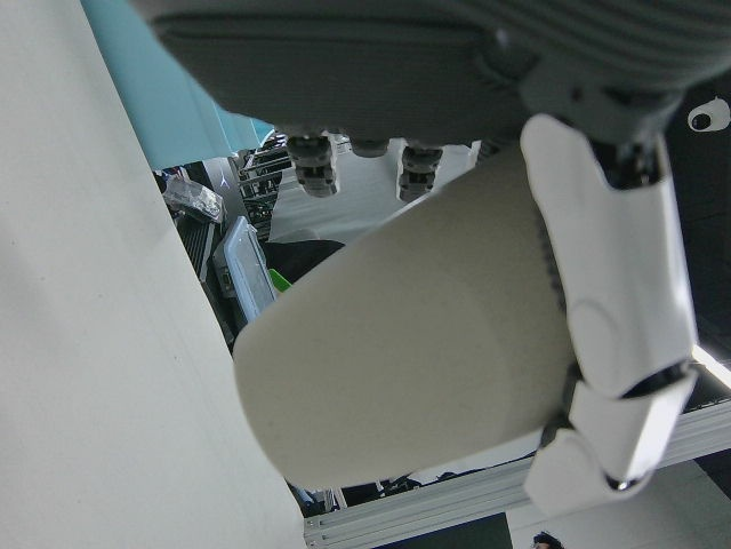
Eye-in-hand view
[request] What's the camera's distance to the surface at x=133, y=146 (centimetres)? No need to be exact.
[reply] 53 centimetres
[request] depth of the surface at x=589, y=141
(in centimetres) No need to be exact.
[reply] 7 centimetres
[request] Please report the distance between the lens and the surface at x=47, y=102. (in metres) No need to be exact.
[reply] 0.39 metres
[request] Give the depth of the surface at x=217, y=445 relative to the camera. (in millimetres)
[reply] 535 millimetres
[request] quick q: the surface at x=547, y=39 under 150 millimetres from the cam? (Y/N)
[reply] Y
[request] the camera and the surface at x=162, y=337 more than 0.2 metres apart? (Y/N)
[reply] Y
